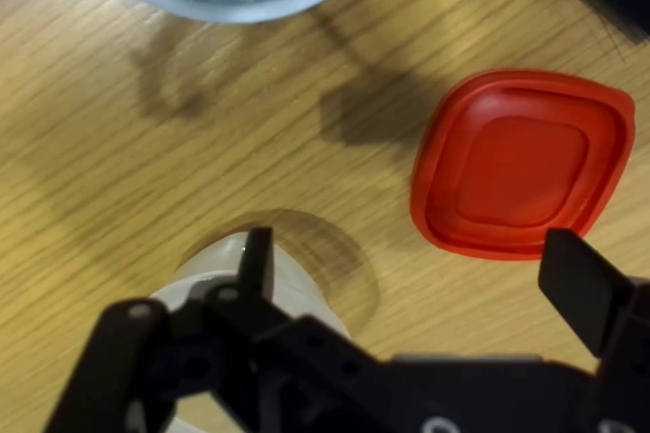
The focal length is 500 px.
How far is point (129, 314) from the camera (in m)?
0.105
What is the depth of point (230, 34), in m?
0.239
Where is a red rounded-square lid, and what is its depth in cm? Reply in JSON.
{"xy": [520, 165], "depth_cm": 28.1}
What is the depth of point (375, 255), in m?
0.310
